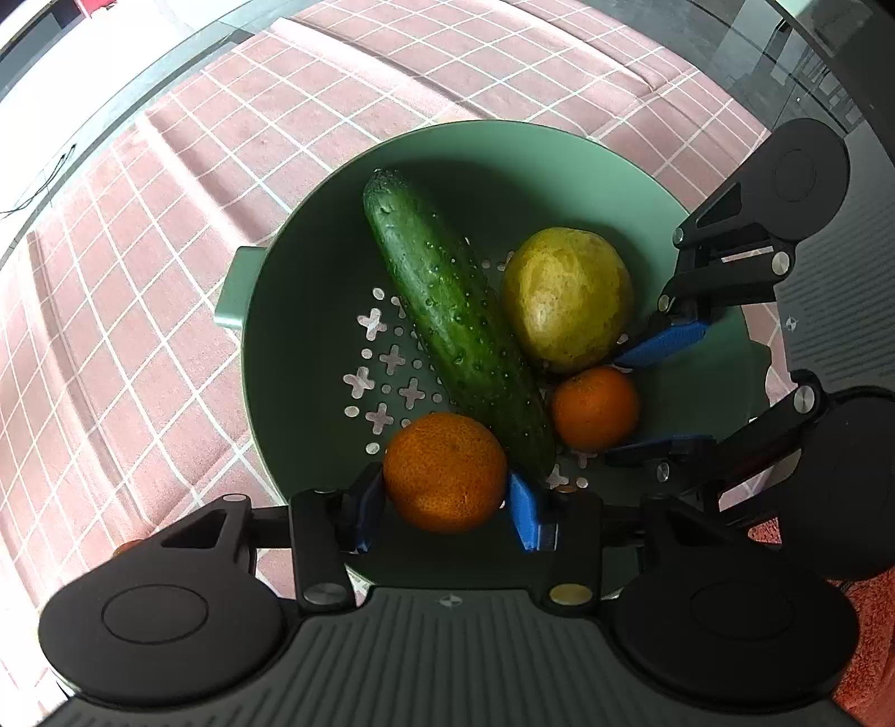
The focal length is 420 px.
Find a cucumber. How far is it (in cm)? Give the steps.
Location: (446, 293)
Opposite edges: (423, 344), (499, 305)
Size in pixels = √((499 - 423)² + (344 - 305)²) = 85 px
Actual size ≈ 3.5 cm
Depth = focal length · actual size / size in pixels = 420 · 3.5 / 85 = 17.3 cm
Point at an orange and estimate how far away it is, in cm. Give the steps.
Location: (442, 465)
Opposite edges: (383, 472), (507, 472)
Size in pixels = 507 - 383 = 124 px
Actual size ≈ 4.3 cm
Depth = focal length · actual size / size in pixels = 420 · 4.3 / 124 = 14.6 cm
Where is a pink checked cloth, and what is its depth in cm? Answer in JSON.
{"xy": [126, 428], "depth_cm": 20.3}
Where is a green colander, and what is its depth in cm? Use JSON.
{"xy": [337, 372], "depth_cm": 19.6}
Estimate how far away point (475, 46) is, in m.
0.281
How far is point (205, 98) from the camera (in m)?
0.265
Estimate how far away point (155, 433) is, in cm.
20.3
